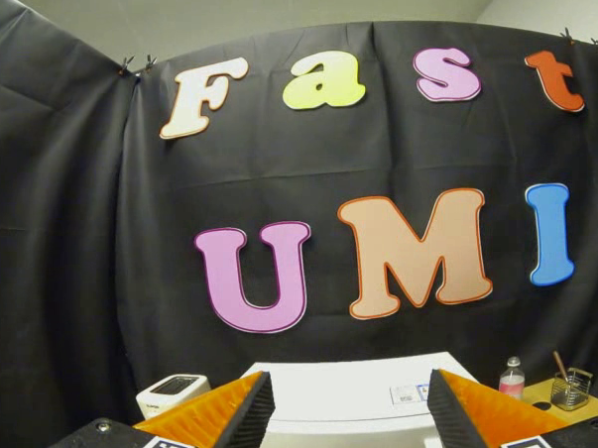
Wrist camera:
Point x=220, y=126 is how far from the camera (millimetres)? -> 824
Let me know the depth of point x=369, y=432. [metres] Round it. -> 0.29
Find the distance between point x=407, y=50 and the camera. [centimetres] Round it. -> 76
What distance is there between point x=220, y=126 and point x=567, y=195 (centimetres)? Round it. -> 96
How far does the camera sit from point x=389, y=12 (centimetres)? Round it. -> 160
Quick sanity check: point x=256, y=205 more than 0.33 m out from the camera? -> yes
